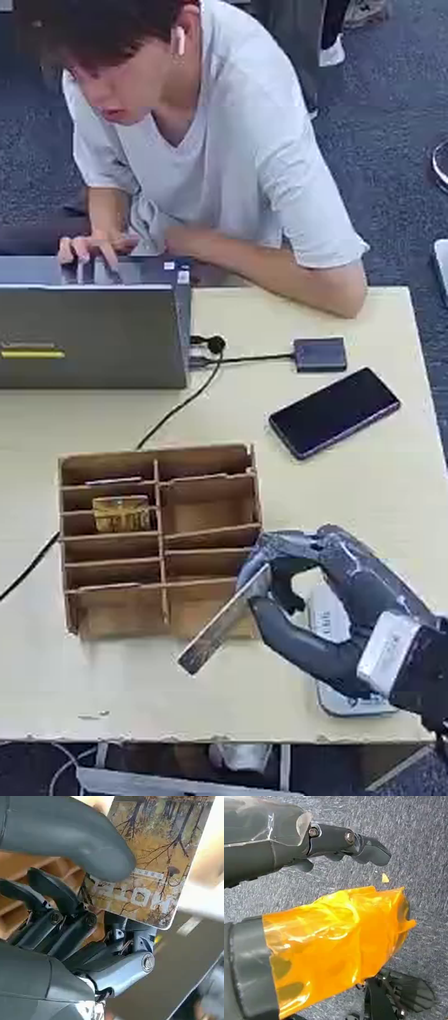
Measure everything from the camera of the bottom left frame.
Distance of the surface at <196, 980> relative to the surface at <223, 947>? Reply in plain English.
Straight-line distance, the surface at <223, 947> to the surface at <196, 980>: 102 mm.
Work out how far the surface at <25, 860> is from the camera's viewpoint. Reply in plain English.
The z-distance from the camera to the surface at <25, 860> is 356 mm.
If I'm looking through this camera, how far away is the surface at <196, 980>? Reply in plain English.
The surface at <196, 980> sits 433 mm from the camera.
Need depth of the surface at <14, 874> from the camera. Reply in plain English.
The surface at <14, 874> has a depth from the camera of 326 mm.
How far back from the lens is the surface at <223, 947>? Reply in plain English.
Along the camera's viewing axis, the surface at <223, 947> is 485 mm out.
